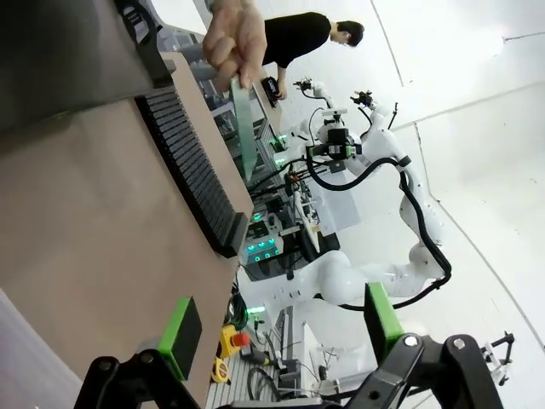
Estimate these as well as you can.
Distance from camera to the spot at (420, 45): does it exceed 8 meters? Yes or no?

no

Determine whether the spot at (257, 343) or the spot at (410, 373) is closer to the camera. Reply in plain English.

Measured from the camera, the closer of the spot at (257, 343) and the spot at (410, 373) is the spot at (410, 373).

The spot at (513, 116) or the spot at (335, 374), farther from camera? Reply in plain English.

Of the two, the spot at (513, 116) and the spot at (335, 374), the farther is the spot at (513, 116).

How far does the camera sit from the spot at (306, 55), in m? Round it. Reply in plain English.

The scene depth at the spot at (306, 55) is 3.9 meters.

